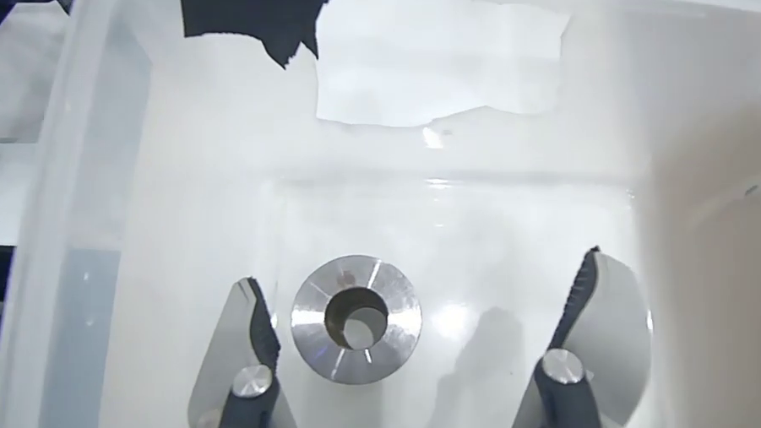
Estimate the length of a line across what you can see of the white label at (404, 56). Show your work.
Actual size ≈ 6.9 cm
Opposite edges: (317, 56), (560, 56)
Size in pixels = 560 - 317 = 243 px
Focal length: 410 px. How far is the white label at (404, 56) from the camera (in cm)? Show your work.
Depth = focal length * actual size / size in pixels = 410 * 6.9 / 243 = 11.6 cm
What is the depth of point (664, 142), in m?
0.156
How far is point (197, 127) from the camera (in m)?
0.132
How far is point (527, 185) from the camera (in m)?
0.185
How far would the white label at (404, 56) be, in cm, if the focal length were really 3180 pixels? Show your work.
Depth = focal length * actual size / size in pixels = 3180 * 6.9 / 243 = 90.3 cm
